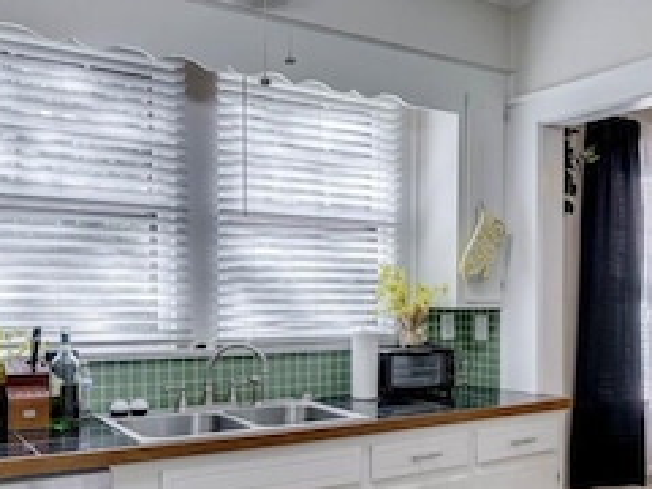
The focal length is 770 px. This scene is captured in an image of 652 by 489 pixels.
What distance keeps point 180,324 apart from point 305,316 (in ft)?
1.86

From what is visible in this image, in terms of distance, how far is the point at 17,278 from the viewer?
270 cm

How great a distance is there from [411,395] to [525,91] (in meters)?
1.54

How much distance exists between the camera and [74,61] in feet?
9.24

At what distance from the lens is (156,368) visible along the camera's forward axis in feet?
9.48

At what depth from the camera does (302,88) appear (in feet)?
10.5

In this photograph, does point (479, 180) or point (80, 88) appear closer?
point (80, 88)

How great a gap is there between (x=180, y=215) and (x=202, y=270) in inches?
8.8

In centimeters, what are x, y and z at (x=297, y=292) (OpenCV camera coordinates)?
(-12, 21, 329)

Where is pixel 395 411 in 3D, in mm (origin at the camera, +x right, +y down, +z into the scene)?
(264, 637, 2853)

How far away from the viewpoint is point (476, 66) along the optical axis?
3.61 metres

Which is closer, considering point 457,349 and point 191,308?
point 191,308

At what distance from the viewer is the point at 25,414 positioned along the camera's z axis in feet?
7.75

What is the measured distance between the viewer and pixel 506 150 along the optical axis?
371 centimetres

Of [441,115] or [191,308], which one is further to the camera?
[441,115]

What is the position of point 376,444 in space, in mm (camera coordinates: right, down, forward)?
(178, 702, 2632)

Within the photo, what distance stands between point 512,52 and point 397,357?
5.26 ft

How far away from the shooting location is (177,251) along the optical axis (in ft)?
9.90

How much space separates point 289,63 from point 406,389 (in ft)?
4.51

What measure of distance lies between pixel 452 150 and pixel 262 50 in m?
1.01

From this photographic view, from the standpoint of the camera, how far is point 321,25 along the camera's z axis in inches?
125
